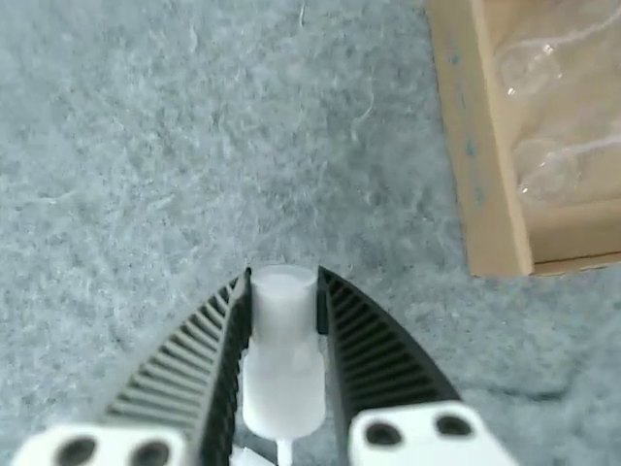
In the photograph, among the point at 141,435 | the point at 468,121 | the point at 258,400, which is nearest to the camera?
the point at 141,435

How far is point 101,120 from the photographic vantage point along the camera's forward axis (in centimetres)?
22.9

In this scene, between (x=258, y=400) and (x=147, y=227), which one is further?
(x=147, y=227)

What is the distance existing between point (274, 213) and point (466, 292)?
0.10m

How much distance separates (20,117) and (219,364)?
206 mm

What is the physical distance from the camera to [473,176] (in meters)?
0.21

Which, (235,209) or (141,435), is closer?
(141,435)

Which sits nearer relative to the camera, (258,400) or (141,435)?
(141,435)

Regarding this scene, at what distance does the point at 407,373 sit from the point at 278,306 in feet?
0.14

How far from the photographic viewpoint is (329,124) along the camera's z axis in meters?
0.23

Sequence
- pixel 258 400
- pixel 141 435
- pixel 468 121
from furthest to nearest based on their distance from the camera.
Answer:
pixel 468 121 → pixel 258 400 → pixel 141 435

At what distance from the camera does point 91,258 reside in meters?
0.22

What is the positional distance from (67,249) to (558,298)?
25.0 centimetres

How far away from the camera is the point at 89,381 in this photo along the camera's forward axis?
0.714ft

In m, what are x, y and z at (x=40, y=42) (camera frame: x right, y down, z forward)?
(-0.142, -0.102, 0.231)

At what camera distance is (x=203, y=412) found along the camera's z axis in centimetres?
8.2

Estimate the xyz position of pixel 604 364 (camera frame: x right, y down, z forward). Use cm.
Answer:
(14.6, 6.4, 21.7)

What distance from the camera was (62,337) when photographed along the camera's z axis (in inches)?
8.66

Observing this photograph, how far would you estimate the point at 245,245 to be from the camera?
22.2 cm

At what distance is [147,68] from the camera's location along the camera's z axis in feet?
0.76

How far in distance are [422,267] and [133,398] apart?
0.17m

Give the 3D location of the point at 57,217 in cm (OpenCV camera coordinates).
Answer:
(-12.9, -0.9, 22.5)

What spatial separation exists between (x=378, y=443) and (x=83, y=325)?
0.19m
